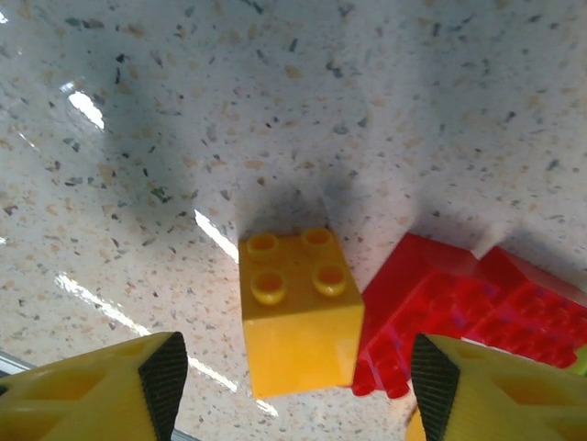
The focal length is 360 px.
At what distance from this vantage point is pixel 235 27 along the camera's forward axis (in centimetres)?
7.8

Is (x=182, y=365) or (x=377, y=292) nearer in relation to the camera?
(x=182, y=365)

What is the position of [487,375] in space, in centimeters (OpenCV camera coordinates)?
(3.7, 2.9, 6.7)

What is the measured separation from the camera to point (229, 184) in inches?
3.95

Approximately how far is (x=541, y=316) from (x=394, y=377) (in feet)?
0.192

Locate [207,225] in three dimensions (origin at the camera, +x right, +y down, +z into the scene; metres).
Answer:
(-0.026, 0.002, 0.107)

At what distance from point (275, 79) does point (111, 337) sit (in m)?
0.107

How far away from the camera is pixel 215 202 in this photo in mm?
103

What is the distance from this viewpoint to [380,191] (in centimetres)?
11.0

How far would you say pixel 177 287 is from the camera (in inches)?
4.71

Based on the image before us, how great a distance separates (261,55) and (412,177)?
57mm

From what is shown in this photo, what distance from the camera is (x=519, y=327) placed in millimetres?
132

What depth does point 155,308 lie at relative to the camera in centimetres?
12.4

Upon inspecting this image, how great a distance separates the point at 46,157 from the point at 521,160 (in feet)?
0.444

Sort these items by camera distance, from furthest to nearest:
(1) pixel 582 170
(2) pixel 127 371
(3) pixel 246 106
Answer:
1. (1) pixel 582 170
2. (3) pixel 246 106
3. (2) pixel 127 371

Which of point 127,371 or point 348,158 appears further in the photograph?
point 348,158

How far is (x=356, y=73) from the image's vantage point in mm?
88

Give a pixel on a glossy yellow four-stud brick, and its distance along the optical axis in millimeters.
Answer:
(298, 303), 91 millimeters
